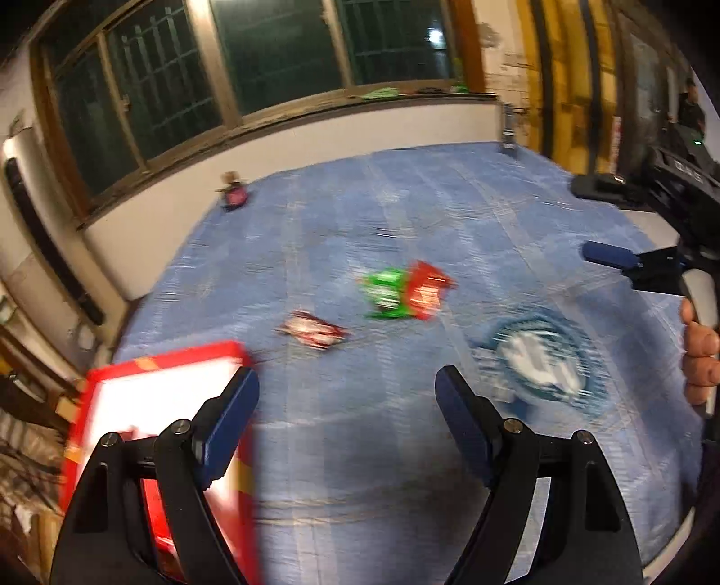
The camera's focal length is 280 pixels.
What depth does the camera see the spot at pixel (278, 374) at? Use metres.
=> I'd say 0.255 metres.
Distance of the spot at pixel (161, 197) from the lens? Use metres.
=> It's 1.264 metres away.
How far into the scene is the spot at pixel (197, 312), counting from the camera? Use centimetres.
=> Looks like 34.8 centimetres.
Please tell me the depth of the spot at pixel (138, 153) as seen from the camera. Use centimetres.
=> Estimated at 112.3 centimetres.
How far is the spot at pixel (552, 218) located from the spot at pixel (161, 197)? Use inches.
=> approx 67.8 inches
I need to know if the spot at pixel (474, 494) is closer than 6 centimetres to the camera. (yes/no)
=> no
